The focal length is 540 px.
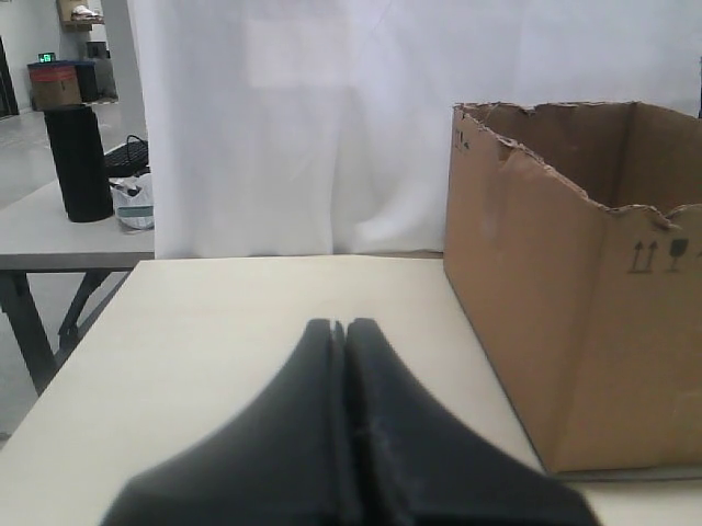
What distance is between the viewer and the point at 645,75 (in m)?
0.615

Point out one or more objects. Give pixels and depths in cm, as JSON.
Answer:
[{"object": "black cylinder", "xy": [77, 163], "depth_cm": 94.8}]

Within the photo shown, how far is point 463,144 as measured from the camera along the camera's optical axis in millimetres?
515

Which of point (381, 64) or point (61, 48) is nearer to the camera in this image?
point (381, 64)

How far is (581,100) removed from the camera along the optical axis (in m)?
0.631

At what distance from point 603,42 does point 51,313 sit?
6.081 feet

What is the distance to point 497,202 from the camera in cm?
42.9

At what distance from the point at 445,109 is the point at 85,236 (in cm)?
66.1

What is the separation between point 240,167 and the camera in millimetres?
671

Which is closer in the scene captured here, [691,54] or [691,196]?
[691,196]

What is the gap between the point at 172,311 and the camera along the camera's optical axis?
0.585 m

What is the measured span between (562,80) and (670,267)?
399 mm

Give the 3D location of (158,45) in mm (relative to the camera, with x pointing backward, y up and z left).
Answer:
(-602, 214, 211)

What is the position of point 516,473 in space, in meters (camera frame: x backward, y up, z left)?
(-0.063, -0.027, -0.019)

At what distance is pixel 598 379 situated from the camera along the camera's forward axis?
12.76 inches

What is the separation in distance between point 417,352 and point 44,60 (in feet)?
17.338

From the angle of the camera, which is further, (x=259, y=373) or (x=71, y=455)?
(x=259, y=373)

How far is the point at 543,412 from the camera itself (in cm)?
37.0
